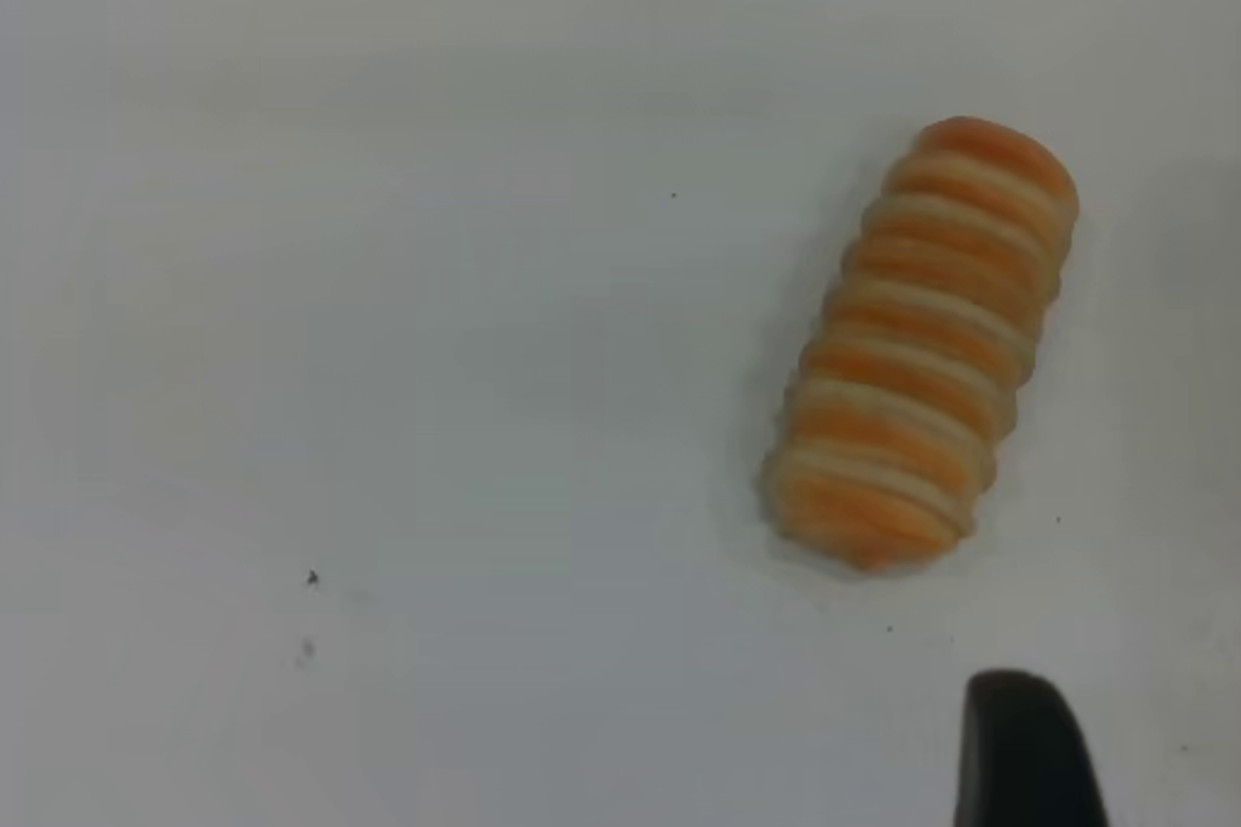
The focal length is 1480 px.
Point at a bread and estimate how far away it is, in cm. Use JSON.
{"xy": [915, 361], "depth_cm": 38.0}
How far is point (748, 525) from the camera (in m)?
0.41
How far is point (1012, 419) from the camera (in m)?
0.40
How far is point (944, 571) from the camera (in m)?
0.41
